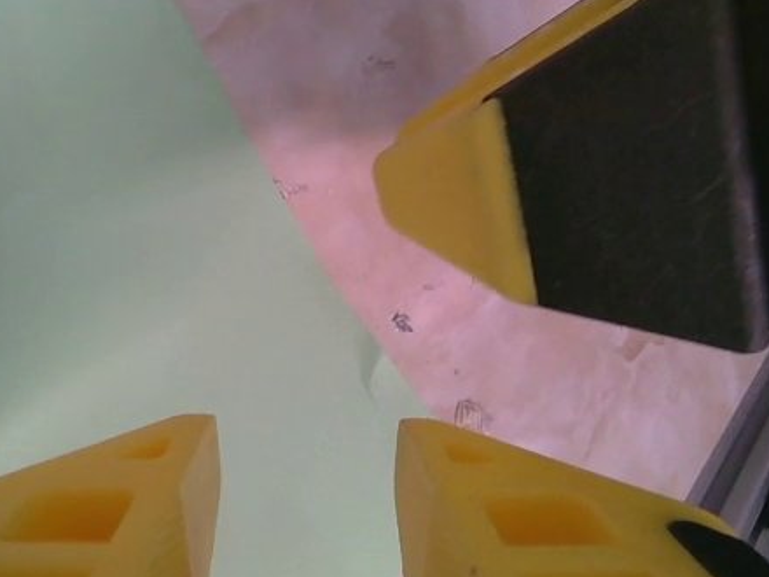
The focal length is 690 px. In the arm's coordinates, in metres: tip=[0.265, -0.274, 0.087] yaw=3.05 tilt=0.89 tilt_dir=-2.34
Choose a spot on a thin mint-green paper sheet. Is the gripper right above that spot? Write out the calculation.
Thin mint-green paper sheet: at (6, 149)
Going straight down, the gripper lands at: (101, 404)
Offset right in the image ≈ -0.025 m
Offset up in the image ≈ 0.054 m
Image right, in the arm's axes = (cos(yaw), sin(yaw)) = (cos(3.05), sin(3.05)) = (-0.996, 0.091)
Image up, in the arm's axes = (-sin(yaw), cos(yaw)) = (-0.091, -0.996)
Move = offset right × image right + offset up × image up = -0.025 × (-0.996, 0.091) + 0.054 × (-0.091, -0.996) = (0.020, -0.056) m
Goal = tip + move = (0.265, -0.274) + (0.020, -0.056) = (0.285, -0.330) m
Distance to move = √(0.020² + (-0.056)²) = 0.059 m
Lined up (within 0.02 m)? 0.059 ≥ 0.02, so no
